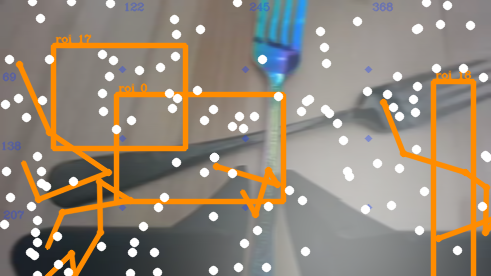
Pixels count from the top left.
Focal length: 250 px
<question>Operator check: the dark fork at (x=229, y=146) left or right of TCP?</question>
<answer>left</answer>
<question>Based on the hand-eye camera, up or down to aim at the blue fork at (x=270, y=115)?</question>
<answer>up</answer>
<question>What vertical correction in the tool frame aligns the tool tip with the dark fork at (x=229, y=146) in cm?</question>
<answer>1.8 cm up</answer>
